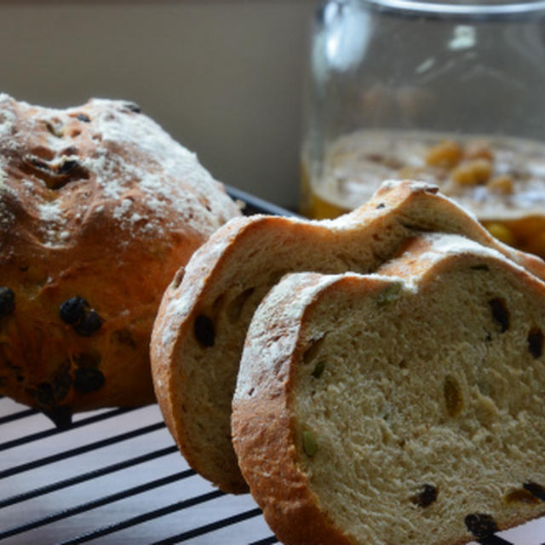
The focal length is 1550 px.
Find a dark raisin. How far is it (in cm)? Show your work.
Position in the image: (204, 330)
Opposite edges: (199, 314), (209, 346)
Size in pixels = √((209 − 199)² + (346 − 314)²) = 34 px
Physical size ≈ 1.0 cm
Distance from the camera = focal length × physical size ÷ size in pixels = 1550 × 1.0 ÷ 34 = 45.6 cm
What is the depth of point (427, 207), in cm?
50.0
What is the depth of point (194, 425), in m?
0.473
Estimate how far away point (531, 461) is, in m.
0.477
